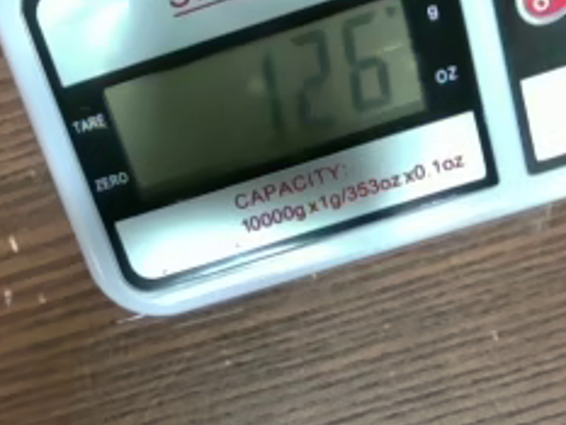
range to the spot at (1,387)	15.9 centimeters
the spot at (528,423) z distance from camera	16.6 centimeters
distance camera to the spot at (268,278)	14.4 centimeters
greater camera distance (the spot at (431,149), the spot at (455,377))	the spot at (455,377)
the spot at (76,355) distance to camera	15.8 centimeters
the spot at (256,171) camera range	13.8 centimeters
